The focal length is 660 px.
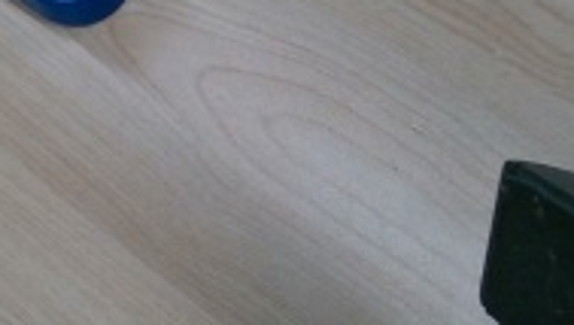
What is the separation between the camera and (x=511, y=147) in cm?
16.6

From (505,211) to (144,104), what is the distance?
100 millimetres

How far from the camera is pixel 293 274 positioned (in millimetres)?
155

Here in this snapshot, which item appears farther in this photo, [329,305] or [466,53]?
[466,53]

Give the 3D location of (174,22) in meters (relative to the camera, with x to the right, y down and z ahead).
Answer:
(-0.030, -0.037, 0.174)

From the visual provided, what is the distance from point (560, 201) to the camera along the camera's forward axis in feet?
0.281

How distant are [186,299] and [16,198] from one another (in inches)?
1.96

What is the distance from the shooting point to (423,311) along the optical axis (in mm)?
153

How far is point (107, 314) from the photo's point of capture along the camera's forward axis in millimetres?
149

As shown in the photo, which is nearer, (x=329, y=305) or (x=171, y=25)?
(x=329, y=305)

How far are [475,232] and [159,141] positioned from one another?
0.076 m

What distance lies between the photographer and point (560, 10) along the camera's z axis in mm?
178

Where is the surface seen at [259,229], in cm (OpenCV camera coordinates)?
(-0.7, 1.6, 15.7)

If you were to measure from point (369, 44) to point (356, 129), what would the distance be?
0.92 inches

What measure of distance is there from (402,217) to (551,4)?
2.63 inches

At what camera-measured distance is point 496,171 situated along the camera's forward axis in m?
0.164

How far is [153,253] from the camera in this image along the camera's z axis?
0.506ft

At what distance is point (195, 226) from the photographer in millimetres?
157

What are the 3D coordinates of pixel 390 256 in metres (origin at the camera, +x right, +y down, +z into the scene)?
(0.022, 0.021, 0.157)

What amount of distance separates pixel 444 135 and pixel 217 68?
57 millimetres
